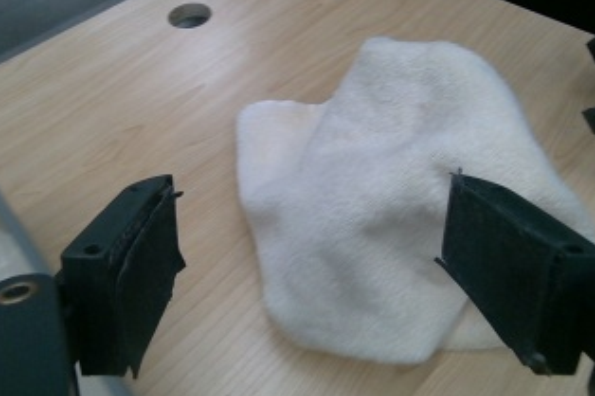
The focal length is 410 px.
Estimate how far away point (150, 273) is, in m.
0.08
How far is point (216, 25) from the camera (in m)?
0.45
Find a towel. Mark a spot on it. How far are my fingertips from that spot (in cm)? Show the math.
Where the fingertips would meet: at (304, 205), depth ≈ 11.4 cm
Towel: at (347, 162), depth ≈ 21.2 cm
Ahead = object depth − fingertip depth = 21.2 − 11.4 = 9.8 cm
Right of the fingertips ≈ 3.1 cm
Down from the fingertips ≈ -1.6 cm
Total distance = √(ahead² + right² + down²) = √(9.8² + 3.1² + (-1.6)²) = 10.4 cm
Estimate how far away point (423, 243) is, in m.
0.20
